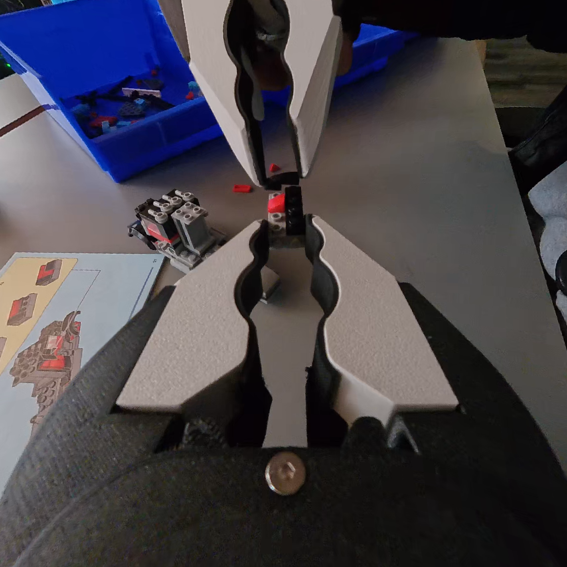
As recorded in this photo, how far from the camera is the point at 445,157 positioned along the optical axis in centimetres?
30.6

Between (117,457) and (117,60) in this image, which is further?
(117,60)

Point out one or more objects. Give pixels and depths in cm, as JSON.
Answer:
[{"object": "blue bin", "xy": [134, 159], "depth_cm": 29.2}, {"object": "open instruction booklet", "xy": [26, 350], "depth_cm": 20.6}, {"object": "tabletop", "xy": [420, 204], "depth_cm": 26.6}]

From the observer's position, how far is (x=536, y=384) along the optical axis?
17.5cm

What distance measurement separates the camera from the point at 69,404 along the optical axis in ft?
0.219

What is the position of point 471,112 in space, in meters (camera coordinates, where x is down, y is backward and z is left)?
(-0.200, -0.354, -0.217)

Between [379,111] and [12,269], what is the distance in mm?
399

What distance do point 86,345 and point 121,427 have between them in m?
0.170

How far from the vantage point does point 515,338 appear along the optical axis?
0.191 metres

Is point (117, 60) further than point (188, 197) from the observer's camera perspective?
Yes

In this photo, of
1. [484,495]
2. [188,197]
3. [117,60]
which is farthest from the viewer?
[117,60]

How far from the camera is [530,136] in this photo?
0.900ft

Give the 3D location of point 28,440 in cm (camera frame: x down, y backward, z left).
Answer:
(7.9, -17.4, 13.1)

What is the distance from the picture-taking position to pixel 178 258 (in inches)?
8.83

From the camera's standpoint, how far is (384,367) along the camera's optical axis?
0.239 feet

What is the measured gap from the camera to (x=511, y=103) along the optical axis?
1.835 meters

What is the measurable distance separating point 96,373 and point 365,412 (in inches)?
2.29

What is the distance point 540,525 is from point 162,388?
0.068 metres
